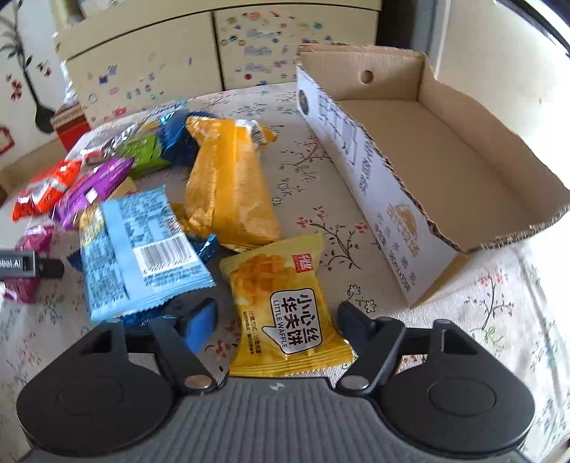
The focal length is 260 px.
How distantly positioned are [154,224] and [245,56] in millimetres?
359

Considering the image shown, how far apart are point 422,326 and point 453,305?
0.03 metres

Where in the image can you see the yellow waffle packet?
(285, 310)

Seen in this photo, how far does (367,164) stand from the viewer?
0.17 m

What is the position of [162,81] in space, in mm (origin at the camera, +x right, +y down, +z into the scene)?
(-189, -269, 351)

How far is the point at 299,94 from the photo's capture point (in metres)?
0.28

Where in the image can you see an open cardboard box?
(445,150)

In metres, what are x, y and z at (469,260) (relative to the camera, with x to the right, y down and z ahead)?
(0.088, 0.008, 0.097)

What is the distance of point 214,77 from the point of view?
36.7 cm

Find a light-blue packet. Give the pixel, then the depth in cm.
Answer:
[139, 246], 12.7 cm

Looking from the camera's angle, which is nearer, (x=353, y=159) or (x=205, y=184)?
(x=205, y=184)

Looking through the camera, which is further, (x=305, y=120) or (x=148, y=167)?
(x=305, y=120)

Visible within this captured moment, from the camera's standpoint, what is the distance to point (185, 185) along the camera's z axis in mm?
238

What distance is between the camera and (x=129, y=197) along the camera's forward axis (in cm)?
13.7

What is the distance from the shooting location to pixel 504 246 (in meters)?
0.09

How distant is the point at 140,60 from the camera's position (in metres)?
0.31

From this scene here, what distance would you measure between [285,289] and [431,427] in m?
0.10

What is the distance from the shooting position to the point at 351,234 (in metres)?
0.19

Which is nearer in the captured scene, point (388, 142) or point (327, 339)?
point (327, 339)

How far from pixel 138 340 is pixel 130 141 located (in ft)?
0.96

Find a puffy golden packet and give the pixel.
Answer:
(228, 185)
